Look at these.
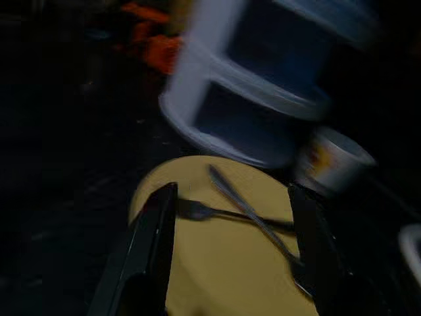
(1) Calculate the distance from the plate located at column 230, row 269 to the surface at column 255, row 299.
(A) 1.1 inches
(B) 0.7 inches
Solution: A
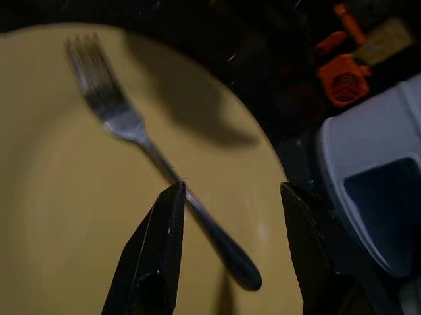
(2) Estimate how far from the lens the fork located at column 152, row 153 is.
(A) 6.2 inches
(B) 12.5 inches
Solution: A
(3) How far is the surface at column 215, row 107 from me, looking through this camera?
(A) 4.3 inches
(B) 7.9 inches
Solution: B
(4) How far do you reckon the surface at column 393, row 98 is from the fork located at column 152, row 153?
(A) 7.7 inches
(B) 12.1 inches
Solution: B
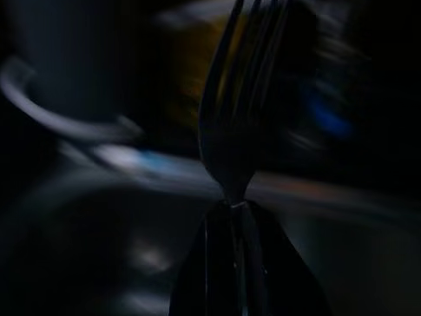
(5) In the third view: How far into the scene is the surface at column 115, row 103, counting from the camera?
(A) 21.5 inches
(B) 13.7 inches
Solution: B
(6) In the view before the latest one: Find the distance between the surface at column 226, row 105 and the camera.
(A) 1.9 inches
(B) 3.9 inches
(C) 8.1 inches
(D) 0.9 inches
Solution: C
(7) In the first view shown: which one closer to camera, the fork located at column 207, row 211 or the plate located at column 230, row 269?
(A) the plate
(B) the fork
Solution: A
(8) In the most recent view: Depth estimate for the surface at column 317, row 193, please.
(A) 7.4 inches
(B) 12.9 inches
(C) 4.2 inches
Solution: B
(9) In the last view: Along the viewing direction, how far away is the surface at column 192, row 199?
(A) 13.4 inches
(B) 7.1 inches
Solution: A
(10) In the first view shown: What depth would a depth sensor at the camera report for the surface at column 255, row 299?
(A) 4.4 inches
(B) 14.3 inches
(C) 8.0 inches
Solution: C
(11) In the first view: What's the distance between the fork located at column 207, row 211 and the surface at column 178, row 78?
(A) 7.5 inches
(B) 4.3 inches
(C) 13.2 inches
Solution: A
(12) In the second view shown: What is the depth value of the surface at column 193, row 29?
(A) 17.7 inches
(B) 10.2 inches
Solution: B
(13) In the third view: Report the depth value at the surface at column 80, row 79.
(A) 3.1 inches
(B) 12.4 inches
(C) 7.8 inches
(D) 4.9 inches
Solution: B
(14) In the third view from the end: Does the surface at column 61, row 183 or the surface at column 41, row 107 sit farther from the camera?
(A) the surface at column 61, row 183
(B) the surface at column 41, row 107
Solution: B
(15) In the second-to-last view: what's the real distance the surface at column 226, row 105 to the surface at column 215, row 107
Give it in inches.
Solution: 0.4 inches
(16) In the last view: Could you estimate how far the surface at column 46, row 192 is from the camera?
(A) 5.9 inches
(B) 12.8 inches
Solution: B
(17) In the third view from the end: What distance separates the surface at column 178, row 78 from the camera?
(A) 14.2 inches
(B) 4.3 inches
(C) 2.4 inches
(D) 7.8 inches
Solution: A
